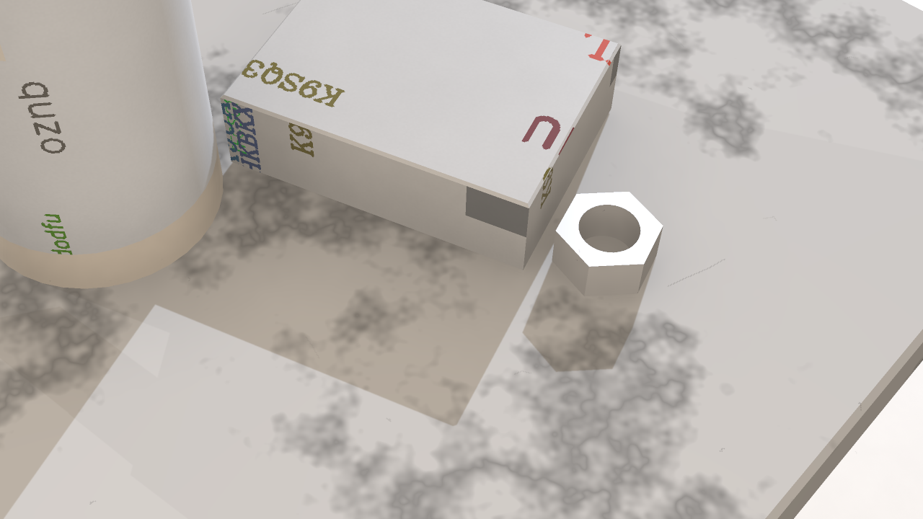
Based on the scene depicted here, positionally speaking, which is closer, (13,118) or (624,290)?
(13,118)

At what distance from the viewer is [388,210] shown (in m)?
0.368

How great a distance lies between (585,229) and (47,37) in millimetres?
154

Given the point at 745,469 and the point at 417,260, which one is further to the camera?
the point at 417,260

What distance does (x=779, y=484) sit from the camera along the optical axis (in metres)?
0.323

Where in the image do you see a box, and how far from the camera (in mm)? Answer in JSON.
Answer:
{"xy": [426, 114], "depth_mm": 360}

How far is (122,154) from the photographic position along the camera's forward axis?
0.321 meters

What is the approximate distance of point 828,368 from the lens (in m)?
0.344

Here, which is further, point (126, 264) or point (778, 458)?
point (126, 264)

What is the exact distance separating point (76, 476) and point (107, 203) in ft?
0.225

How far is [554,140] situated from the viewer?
355 mm

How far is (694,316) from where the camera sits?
1.161ft

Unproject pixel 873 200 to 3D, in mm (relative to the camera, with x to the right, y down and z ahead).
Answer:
(121, -17, 381)

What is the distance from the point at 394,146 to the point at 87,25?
9.3cm

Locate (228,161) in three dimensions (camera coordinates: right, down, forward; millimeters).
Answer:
(-69, -29, 385)

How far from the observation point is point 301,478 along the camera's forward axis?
1.053 feet

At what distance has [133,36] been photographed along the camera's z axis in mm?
300

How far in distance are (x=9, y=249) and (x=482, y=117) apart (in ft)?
0.436
